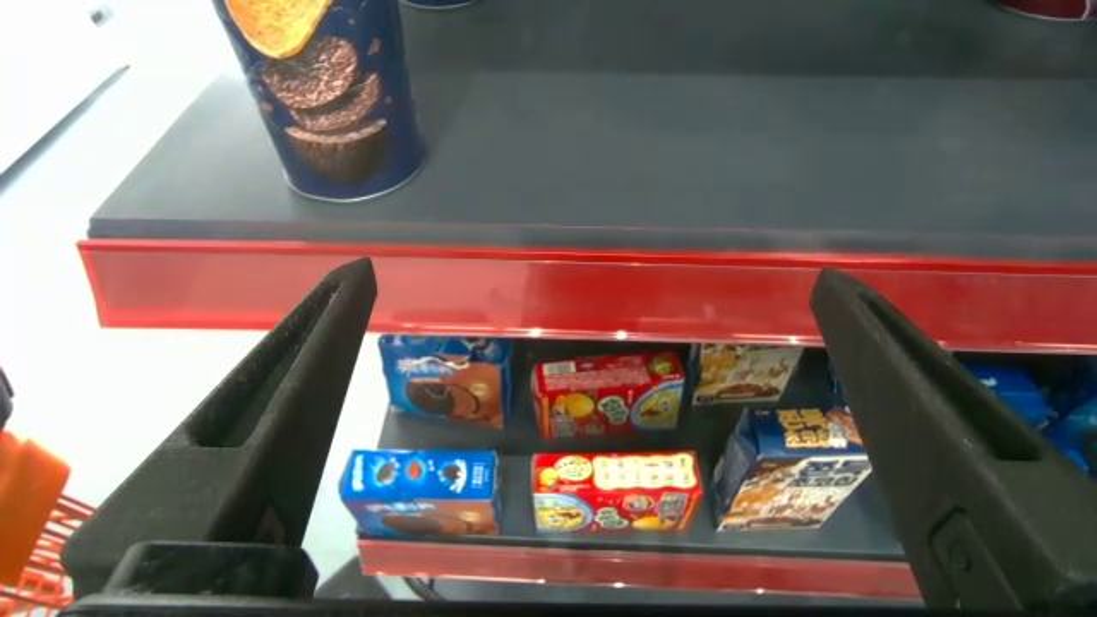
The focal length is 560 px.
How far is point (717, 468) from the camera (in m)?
0.53
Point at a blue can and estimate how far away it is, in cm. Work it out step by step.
Position in the image: (317, 48)
Opposite edges: (259, 105), (408, 77)
Size in pixels = √((408 - 259)² + (105 - 77)²) = 152 px
Actual size ≈ 5.7 cm
Depth = focal length · actual size / size in pixels = 560 · 5.7 / 152 = 21.0 cm
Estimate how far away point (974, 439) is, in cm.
8.2
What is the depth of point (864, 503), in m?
0.54
